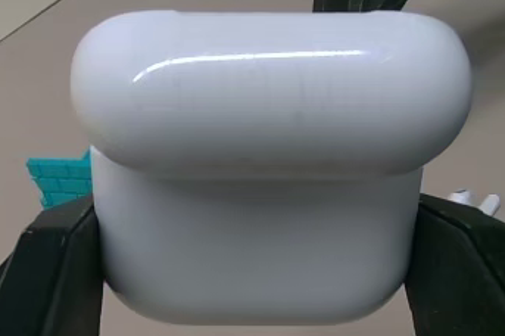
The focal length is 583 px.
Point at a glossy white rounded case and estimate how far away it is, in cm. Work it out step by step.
Location: (272, 174)
Edge pixels: (91, 168), (421, 168)
Apparent span = 421 − 91 = 330 px
Physical span ≈ 4.5 cm
Depth = focal length × physical span ÷ apparent span = 583 × 4.5 ÷ 330 = 8.0 cm
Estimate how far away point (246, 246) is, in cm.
8.5
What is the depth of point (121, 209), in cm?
8.5
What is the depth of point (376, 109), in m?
0.067
